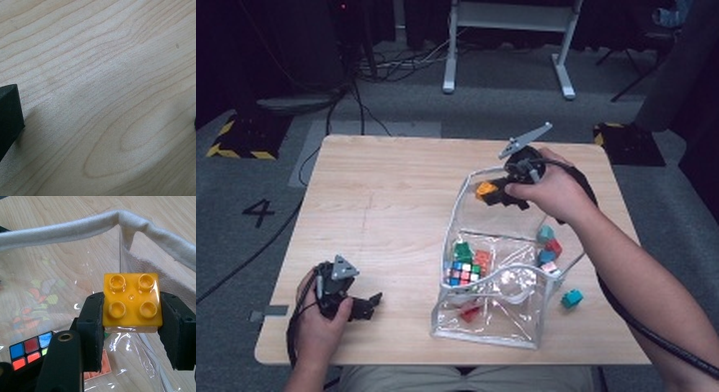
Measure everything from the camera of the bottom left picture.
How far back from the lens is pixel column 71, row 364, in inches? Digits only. 2.2
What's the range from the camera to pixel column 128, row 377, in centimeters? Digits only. 24.7
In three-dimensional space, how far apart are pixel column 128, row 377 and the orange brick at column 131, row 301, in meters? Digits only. 0.192
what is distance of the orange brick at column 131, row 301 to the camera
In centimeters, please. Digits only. 9.5
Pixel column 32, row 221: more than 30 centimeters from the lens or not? Yes.
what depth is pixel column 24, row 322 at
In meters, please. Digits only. 0.301
